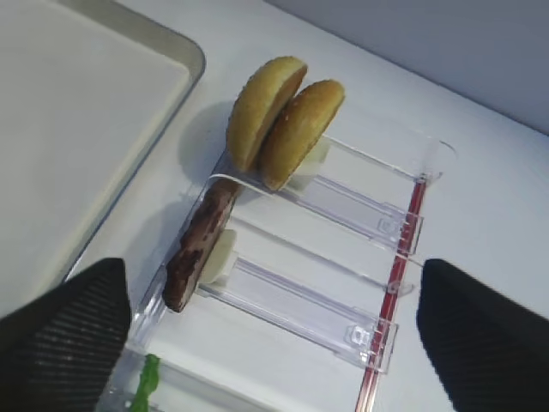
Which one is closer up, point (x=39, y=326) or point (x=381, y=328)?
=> point (x=39, y=326)
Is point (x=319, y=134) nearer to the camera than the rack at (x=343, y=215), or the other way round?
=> point (x=319, y=134)
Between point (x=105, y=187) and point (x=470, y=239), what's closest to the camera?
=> point (x=105, y=187)
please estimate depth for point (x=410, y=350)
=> 329 mm
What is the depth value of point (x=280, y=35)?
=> 435 mm
